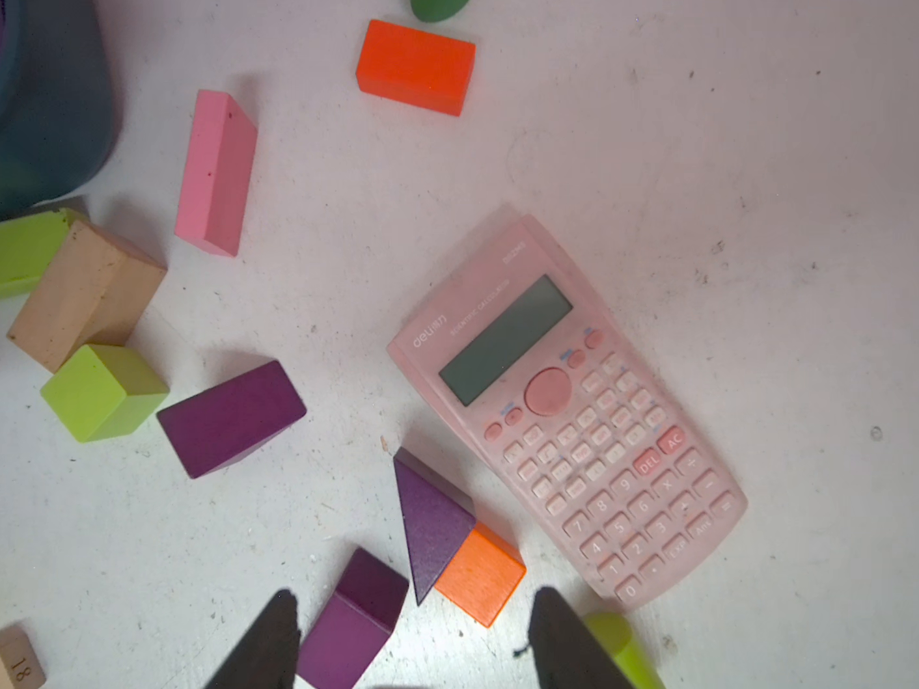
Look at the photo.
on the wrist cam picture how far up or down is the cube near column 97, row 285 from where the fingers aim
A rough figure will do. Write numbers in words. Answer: up: three centimetres
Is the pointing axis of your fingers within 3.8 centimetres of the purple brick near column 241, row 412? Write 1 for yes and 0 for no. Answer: 0
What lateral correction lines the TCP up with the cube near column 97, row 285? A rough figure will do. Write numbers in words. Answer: left: fourteen centimetres
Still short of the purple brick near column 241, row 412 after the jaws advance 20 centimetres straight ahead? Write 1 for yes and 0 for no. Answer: 0
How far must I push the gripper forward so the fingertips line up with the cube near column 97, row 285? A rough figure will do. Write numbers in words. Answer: twelve centimetres
